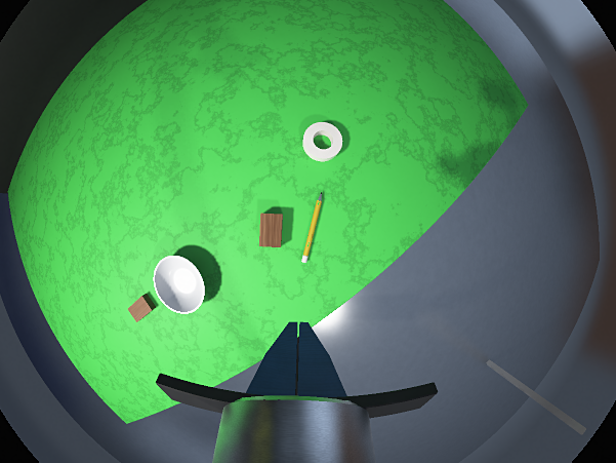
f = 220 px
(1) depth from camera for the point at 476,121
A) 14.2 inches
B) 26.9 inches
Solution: A
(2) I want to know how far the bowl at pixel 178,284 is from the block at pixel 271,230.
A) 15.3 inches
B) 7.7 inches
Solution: B
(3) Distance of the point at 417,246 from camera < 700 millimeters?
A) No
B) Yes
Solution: A
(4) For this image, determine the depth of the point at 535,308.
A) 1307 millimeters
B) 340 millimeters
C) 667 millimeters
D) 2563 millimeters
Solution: A
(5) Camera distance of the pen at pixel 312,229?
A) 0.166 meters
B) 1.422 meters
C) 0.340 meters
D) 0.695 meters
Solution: C
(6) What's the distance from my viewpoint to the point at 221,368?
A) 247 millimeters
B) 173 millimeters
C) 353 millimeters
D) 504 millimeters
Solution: C
